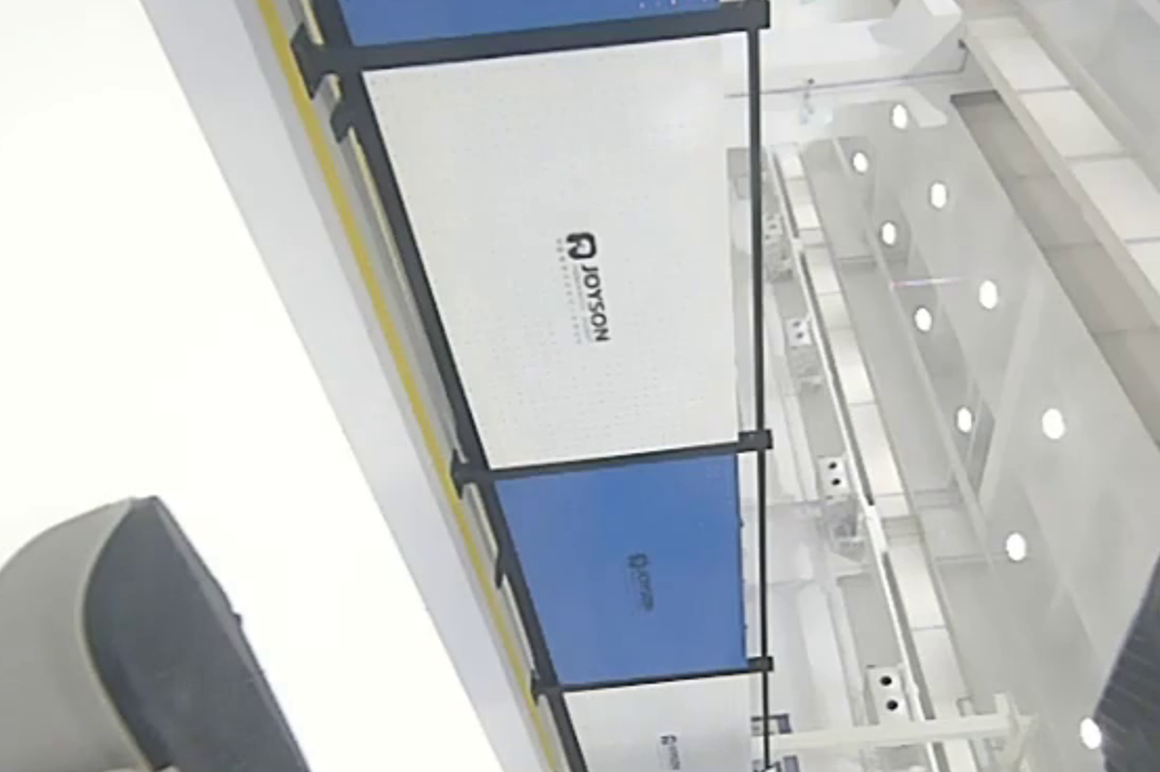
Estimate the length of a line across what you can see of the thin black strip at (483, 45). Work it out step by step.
Real size ≈ 103.3 cm
Edge pixels: (316, 64), (769, 13)
Size in pixels = √((769 - 316)² + (64 - 13)²) = 456 px
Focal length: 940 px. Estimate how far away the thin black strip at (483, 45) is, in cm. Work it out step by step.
Distance from the camera = focal length · real size / size in pixels = 940 · 103.3 / 456 = 212.9 cm
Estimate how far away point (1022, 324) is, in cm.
533.8
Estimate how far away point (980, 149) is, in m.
5.783
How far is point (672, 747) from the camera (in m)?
3.948
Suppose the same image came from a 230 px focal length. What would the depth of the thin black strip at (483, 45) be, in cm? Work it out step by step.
Distance from the camera = focal length · real size / size in pixels = 230 · 103.3 / 456 = 52.1 cm
